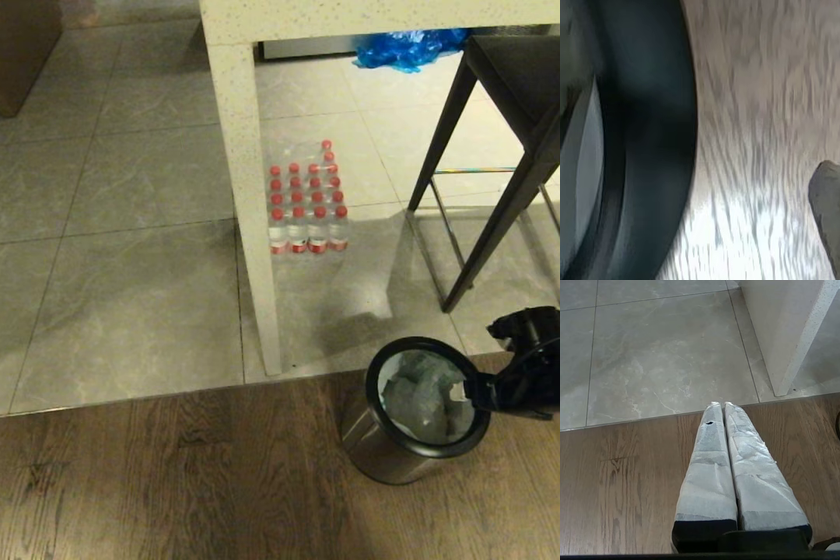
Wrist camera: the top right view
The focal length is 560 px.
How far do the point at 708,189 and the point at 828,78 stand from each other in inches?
4.87

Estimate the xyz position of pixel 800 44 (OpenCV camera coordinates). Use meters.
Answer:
(0.069, -0.069, 0.452)

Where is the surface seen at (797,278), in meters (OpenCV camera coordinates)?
(0.087, 0.129, 0.540)

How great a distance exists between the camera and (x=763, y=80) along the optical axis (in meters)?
0.458

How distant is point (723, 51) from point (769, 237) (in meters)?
0.173

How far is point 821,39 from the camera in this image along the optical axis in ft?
1.486

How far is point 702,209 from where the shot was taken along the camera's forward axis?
1.623 feet

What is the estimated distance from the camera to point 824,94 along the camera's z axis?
470mm

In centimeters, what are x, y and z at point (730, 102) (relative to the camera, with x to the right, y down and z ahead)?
(2.1, -2.8, 46.2)

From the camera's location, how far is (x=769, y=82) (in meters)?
0.460

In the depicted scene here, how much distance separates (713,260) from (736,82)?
0.541 feet

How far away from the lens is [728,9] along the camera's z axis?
17.15 inches

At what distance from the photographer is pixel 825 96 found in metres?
0.471

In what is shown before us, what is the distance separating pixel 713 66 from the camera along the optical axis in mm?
450

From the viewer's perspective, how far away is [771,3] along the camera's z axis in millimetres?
438
